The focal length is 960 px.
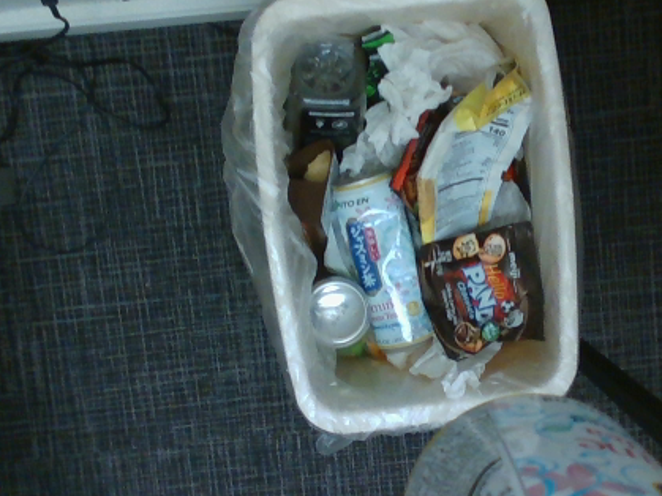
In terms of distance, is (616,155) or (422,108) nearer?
(422,108)

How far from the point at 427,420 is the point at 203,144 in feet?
1.775

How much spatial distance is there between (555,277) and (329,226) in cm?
19.2

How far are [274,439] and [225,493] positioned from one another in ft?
0.308

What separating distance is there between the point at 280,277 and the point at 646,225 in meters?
0.625

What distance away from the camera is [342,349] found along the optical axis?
82.8 centimetres

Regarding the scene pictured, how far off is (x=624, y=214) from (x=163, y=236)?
561mm

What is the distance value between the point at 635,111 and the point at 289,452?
0.599m

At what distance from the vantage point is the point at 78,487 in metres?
1.229

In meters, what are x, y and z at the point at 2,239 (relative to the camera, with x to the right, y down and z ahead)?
(-0.397, -0.011, 1.181)

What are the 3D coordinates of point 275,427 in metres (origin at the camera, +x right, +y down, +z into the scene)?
(-0.070, 0.227, 1.217)

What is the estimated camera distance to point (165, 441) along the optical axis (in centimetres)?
121.9

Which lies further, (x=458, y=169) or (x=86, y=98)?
(x=86, y=98)

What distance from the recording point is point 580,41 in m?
1.117

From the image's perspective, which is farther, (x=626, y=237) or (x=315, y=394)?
(x=626, y=237)

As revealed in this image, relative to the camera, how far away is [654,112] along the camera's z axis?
1.128 metres

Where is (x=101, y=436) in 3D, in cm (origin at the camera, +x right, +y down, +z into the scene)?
(-28.6, 23.6, 121.7)

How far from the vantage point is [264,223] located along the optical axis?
688 mm

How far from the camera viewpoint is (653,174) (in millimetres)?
1141

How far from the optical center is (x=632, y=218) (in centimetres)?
115.0

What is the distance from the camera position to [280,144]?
28.46 inches
